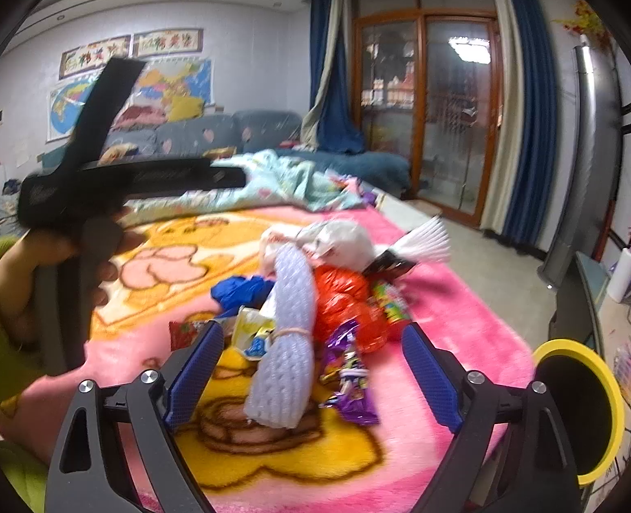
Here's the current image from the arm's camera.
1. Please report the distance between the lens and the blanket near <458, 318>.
Around 270 mm.
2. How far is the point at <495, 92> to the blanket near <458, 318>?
Around 2362 mm.
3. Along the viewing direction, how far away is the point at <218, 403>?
Around 174 mm.
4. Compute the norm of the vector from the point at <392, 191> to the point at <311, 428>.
Around 2257 mm.
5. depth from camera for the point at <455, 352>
Around 224 mm.
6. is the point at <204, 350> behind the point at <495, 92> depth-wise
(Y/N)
N.
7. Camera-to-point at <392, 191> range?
Around 2177 mm.
